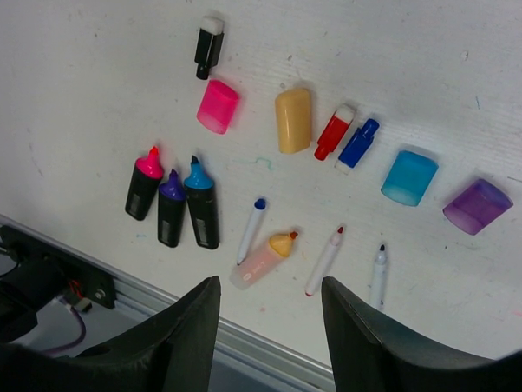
1. How much deeper does the spot at (38, 234) sit in the image than the peach barrel at pixel (259, 263), in centimetres?
17.2 centimeters
2. How much deeper does the black cap at pixel (206, 53) sit in the image than the spot at (356, 375), in centimetres?
14.0 centimeters
3. How much deeper does the spot at (250, 103) sit in the image than the spot at (476, 108), in centimetres?
5.7 centimeters
4. How much deeper does the spot at (366, 234) sit in the image than the spot at (410, 153), in centimetres?
4.9 centimeters
5. The peach barrel at pixel (259, 263) and the spot at (250, 103): distance, in centimetres?
14.5 centimeters
